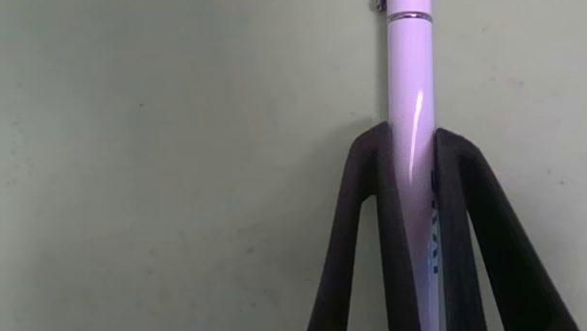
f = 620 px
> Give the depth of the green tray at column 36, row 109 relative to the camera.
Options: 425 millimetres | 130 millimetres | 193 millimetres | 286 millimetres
130 millimetres
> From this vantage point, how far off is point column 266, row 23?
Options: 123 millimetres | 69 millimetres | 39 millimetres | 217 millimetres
123 millimetres
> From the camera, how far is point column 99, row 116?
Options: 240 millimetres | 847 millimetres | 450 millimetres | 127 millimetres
127 millimetres
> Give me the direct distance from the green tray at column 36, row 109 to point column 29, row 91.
4 millimetres
